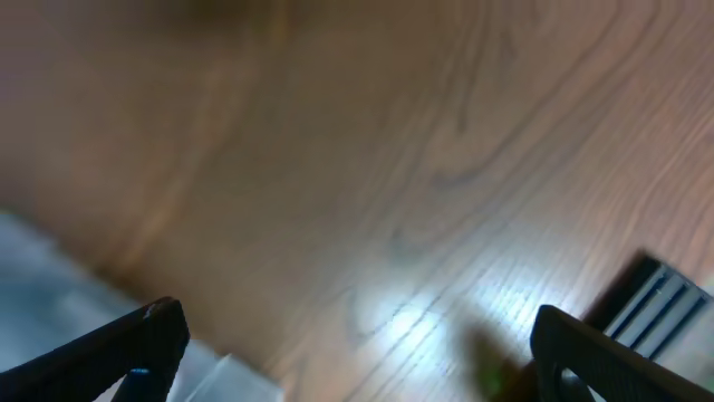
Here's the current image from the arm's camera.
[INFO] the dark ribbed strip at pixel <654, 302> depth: 31.7 centimeters
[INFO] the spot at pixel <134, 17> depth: 31.4 centimeters
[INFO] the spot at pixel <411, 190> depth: 32.7 centimeters
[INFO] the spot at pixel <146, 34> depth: 31.5 centimeters
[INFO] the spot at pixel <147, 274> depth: 34.4 centimeters
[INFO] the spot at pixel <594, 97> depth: 31.2 centimeters
